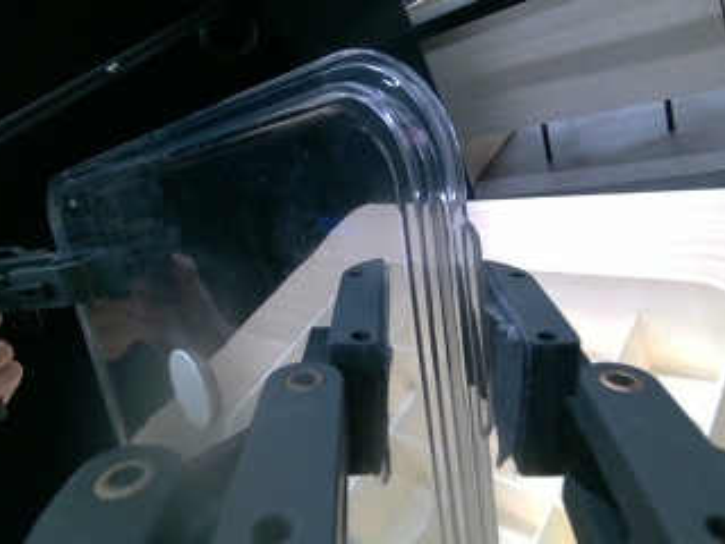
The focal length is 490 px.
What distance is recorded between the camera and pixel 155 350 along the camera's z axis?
0.292 meters

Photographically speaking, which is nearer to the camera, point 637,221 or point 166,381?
point 166,381

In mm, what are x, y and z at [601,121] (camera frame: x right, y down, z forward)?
(924, -583, 1848)

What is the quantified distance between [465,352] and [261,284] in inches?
5.30

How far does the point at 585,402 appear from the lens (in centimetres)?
6.9

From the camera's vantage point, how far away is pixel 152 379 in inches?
11.78

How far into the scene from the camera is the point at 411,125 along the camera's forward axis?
102 mm

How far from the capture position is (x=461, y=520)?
112 millimetres

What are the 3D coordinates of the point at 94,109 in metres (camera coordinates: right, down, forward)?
(-0.649, -0.393, 1.222)

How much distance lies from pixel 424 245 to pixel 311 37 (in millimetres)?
1492

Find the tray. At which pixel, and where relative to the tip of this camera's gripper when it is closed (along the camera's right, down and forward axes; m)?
[689, 307], offset (0.165, 0.013, 0.149)

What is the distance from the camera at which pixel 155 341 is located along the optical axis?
0.951ft

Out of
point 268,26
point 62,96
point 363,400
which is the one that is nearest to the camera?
point 363,400

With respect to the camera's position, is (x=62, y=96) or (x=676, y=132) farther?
(x=676, y=132)

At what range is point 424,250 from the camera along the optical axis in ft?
0.331

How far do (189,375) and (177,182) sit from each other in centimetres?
10.8

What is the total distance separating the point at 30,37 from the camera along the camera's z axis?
1137 millimetres

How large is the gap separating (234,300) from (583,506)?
190 millimetres
